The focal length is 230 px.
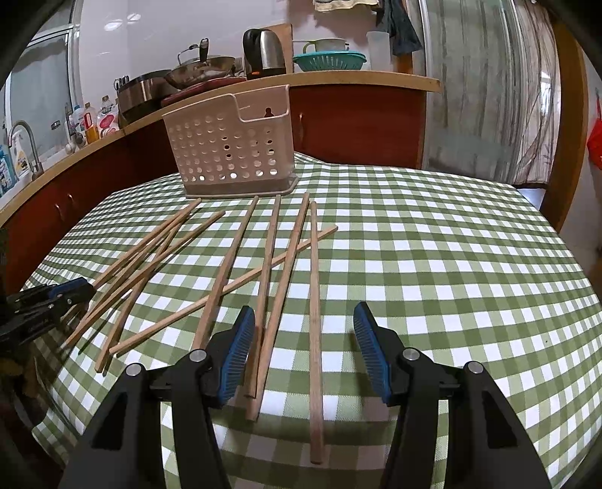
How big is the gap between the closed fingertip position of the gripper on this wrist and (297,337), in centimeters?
2.0

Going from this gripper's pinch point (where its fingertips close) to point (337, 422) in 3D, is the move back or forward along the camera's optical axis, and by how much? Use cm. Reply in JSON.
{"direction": "back", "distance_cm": 3.3}

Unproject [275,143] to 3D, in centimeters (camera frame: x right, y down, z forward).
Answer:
(-3.3, -13.2, 25.4)

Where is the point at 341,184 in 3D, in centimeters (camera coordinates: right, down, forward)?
(5.5, -9.7, 30.9)

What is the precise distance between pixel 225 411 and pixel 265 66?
34.03 inches

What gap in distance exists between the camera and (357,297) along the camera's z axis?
0.161m

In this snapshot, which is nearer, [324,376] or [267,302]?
[324,376]

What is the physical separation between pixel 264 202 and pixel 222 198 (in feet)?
0.237

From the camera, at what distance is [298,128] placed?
575 millimetres

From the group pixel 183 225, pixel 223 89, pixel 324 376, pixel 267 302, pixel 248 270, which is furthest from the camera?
pixel 223 89

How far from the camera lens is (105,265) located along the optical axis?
21.9 centimetres

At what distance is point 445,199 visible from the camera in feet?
0.861

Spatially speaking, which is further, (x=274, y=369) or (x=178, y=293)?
(x=178, y=293)

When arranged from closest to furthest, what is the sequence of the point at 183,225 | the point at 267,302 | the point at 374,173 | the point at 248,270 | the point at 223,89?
the point at 267,302
the point at 248,270
the point at 183,225
the point at 374,173
the point at 223,89

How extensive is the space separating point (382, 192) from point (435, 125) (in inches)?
50.54

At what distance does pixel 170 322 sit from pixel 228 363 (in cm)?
10.7

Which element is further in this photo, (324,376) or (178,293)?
(178,293)

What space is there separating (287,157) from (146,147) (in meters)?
0.779

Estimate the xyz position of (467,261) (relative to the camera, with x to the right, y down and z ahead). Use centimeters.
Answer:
(15.0, 0.7, 17.2)

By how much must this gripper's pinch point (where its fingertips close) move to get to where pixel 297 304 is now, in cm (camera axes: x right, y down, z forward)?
(-0.5, -0.1, 3.2)

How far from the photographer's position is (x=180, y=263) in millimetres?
208

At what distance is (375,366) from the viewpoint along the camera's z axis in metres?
0.074

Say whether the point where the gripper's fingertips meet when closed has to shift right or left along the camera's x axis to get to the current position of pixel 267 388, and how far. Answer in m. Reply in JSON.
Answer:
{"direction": "left", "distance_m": 0.021}

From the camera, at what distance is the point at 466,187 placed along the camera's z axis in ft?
0.957

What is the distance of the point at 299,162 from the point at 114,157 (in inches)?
32.51

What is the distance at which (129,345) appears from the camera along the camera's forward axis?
0.425 ft

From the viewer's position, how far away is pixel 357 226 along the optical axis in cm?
22.8
